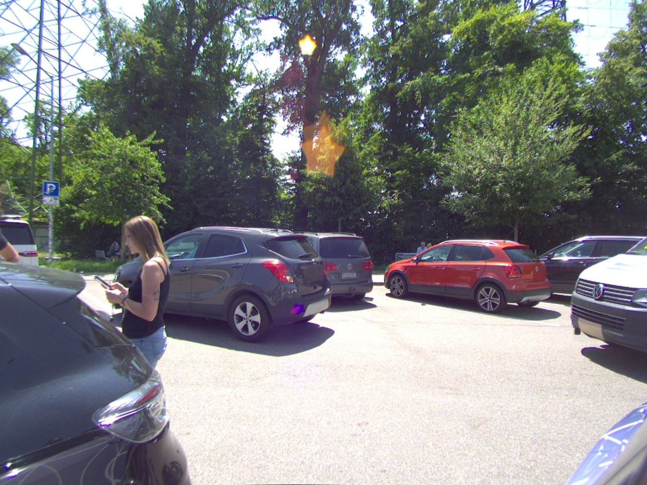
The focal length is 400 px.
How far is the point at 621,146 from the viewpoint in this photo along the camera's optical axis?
22658 mm

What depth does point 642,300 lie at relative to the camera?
4.79 metres

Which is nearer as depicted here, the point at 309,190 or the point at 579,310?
the point at 579,310

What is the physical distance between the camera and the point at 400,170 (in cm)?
2769

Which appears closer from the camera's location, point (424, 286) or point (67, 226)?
point (424, 286)

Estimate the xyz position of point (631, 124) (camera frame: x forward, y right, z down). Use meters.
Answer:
(21.92, 15.82, -5.87)

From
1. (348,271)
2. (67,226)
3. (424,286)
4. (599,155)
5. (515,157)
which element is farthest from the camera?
(67,226)

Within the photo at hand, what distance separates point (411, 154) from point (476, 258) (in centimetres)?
1792

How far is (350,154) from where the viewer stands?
18.9m

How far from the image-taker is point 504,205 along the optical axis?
17942mm

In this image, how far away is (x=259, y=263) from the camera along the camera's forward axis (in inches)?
229

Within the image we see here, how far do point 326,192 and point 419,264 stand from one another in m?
9.04

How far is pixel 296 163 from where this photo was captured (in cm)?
2837

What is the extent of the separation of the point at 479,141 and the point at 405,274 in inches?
409

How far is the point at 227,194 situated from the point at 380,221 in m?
10.2

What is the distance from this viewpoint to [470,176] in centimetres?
2193

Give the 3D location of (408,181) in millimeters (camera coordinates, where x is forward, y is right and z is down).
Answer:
(25477, 5266, -3651)

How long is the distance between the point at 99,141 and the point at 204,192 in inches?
367

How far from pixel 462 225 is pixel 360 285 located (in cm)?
1724

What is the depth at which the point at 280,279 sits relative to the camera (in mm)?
5643

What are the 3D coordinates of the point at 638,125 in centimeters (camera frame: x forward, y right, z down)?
(2285, 1686, -607)

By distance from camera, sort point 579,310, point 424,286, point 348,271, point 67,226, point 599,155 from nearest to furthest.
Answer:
point 579,310 → point 348,271 → point 424,286 → point 599,155 → point 67,226

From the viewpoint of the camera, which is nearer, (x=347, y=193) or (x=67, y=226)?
(x=347, y=193)
